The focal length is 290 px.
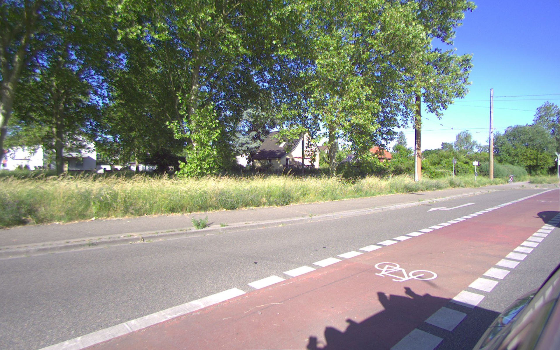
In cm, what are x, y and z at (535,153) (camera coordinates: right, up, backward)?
(4677, 316, -5230)

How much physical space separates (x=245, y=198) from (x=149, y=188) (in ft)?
11.8

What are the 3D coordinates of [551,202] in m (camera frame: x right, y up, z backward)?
(12.97, -1.41, -13.62)

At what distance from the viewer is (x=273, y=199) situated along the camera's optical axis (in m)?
11.3

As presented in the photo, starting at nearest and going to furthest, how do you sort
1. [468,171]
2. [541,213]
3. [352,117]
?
[541,213], [352,117], [468,171]

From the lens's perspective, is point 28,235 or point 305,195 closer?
point 28,235

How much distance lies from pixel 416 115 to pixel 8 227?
20903mm

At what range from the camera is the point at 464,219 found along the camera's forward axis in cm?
918

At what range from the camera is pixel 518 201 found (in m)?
14.2

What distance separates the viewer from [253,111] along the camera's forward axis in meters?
26.7

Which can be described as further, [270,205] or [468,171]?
[468,171]

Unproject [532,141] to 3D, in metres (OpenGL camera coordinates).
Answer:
(47.48, 5.48, -53.59)

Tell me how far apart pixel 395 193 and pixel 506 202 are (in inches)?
195

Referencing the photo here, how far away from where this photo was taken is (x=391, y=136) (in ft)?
67.2

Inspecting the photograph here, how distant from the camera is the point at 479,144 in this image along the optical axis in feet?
227

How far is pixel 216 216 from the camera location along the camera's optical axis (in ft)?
29.1

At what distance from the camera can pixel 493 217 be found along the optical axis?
9.51 metres

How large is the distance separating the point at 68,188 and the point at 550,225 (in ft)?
45.6

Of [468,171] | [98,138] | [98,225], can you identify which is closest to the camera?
[98,225]

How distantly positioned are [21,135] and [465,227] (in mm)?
52799

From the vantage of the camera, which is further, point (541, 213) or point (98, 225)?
point (541, 213)

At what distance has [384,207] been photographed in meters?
11.7

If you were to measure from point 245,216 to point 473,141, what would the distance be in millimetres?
78705
